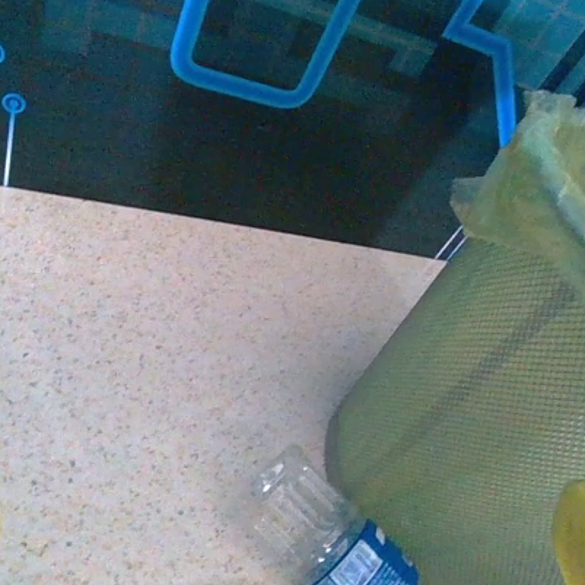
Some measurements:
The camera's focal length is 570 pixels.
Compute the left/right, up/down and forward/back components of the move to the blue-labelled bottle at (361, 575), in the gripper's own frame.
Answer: Right by 2.1 inches / down by 9.2 inches / forward by 6.4 inches
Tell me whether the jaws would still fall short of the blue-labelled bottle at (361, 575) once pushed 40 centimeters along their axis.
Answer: Nope
